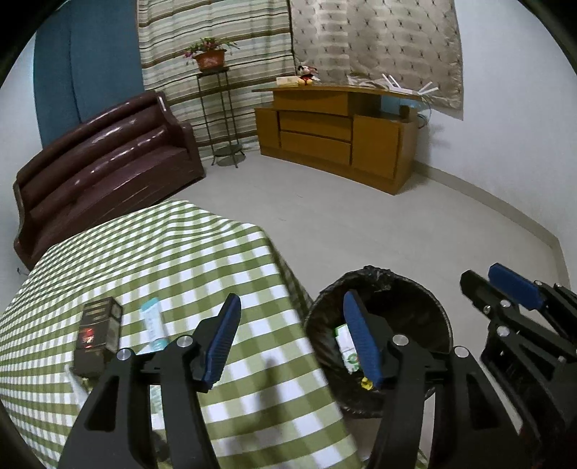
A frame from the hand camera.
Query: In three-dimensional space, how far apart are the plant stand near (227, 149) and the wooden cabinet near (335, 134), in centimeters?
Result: Best guess: 105.9 cm.
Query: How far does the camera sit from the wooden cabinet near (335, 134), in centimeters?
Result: Somewhere near 130.2 cm.
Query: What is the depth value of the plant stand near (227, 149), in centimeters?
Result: The plant stand near (227, 149) sits about 186.4 cm away.
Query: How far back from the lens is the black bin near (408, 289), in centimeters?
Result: 29.9 cm from the camera.
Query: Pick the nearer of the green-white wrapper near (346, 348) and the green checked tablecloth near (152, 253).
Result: The green checked tablecloth, it seems.
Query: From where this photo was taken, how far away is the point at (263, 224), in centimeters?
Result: About 119.5 cm from the camera.
